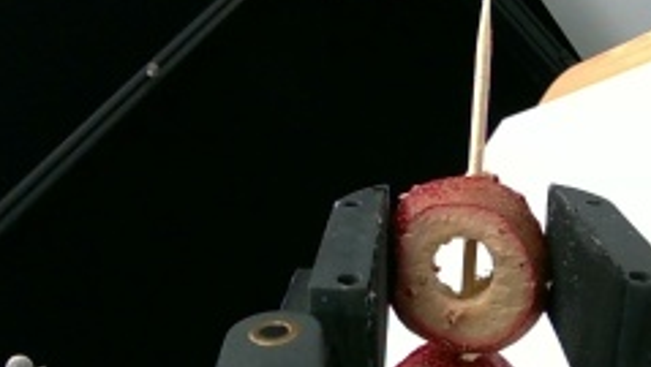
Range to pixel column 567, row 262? About 8.6 centimeters
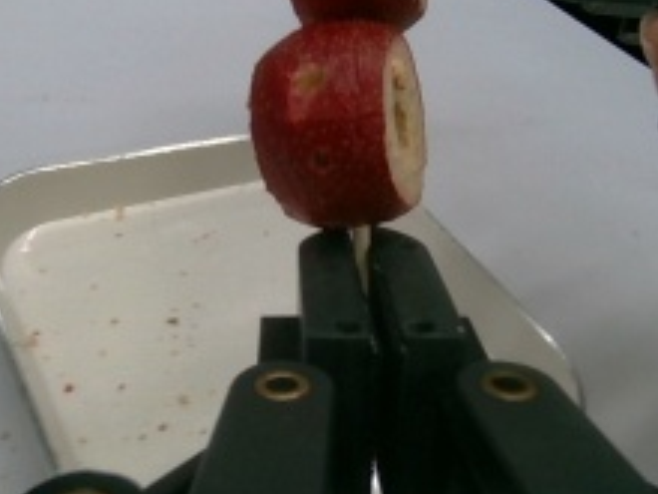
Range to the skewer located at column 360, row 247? About 10.0 centimeters
